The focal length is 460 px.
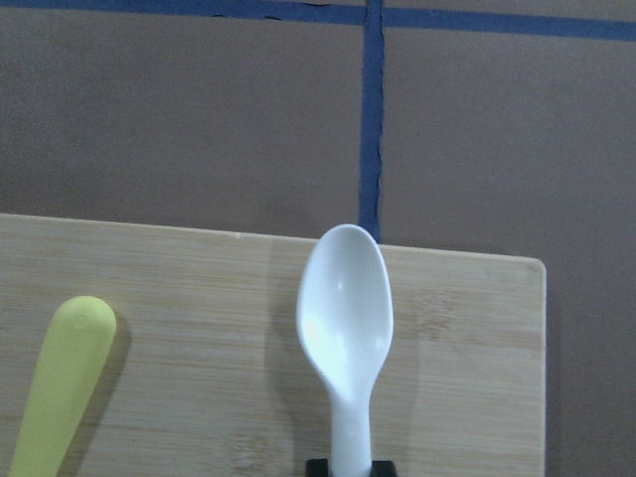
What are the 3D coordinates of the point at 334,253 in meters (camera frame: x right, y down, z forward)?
(0.006, 0.005, 0.164)

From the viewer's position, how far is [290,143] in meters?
0.20

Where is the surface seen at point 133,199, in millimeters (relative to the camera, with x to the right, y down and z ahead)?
(-78, -18, 194)

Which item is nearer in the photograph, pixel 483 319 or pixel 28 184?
pixel 483 319

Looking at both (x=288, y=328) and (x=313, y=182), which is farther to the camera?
(x=313, y=182)

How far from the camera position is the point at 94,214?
0.631 feet

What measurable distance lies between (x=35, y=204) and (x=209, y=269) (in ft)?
0.27

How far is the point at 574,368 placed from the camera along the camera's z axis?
0.19m

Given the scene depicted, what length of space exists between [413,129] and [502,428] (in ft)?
0.41

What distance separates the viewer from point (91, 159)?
197mm

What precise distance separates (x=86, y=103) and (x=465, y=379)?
193 mm

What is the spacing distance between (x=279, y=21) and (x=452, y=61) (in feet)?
0.26

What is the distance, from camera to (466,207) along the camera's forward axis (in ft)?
0.65

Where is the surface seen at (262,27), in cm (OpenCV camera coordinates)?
(-2.5, -9.7, 21.0)

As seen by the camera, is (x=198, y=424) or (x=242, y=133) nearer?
(x=198, y=424)

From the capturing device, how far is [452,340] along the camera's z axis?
17.2 cm

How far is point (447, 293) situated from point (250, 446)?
91mm

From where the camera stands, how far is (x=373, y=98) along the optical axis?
0.20 meters

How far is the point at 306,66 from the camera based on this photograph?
20.7 cm

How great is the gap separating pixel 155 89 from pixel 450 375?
0.17 metres

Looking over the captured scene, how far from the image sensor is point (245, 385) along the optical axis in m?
0.17
